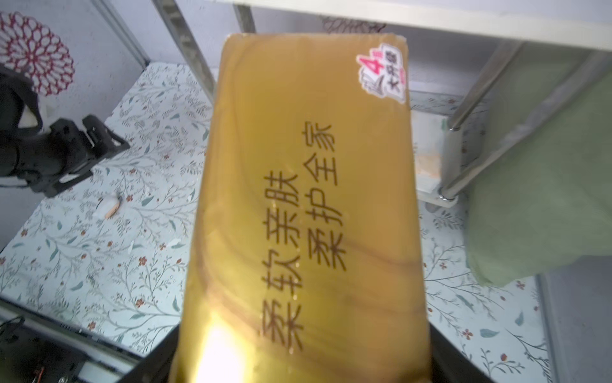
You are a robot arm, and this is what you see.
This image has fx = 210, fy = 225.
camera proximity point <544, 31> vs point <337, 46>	Point <337, 46>
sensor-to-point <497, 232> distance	31 centimetres
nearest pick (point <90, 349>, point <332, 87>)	Point <332, 87>
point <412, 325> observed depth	6 centimetres
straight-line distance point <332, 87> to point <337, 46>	2 centimetres
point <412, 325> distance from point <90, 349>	60 centimetres
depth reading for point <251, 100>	8 centimetres
